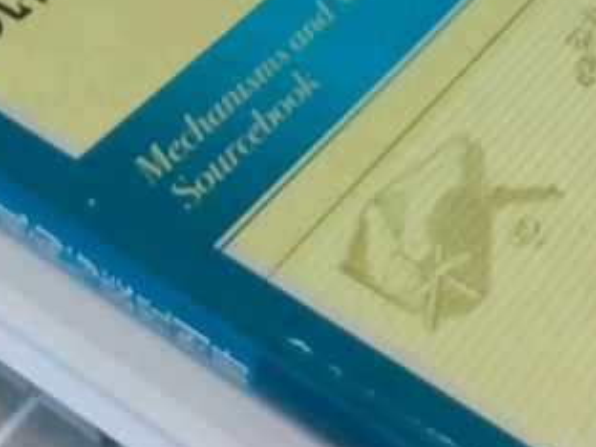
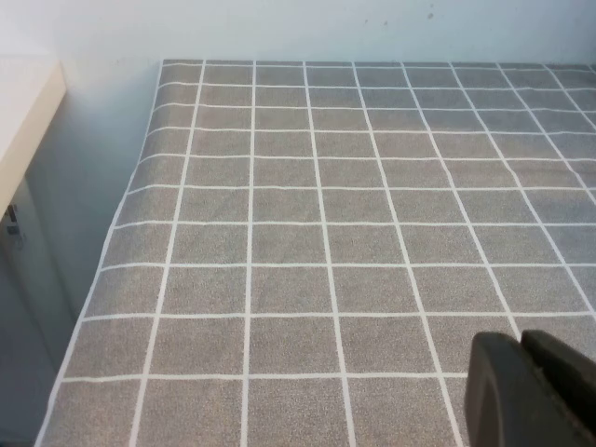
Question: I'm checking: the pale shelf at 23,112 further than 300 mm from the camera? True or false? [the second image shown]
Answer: true

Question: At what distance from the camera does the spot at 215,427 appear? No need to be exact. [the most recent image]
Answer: 271 mm

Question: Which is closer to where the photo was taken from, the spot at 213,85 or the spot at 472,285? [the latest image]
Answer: the spot at 472,285

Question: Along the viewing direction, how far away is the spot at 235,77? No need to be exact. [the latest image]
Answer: 561 mm

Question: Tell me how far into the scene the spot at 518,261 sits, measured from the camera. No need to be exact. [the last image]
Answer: 373 mm

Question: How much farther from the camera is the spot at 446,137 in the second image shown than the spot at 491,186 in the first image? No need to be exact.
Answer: 215 mm

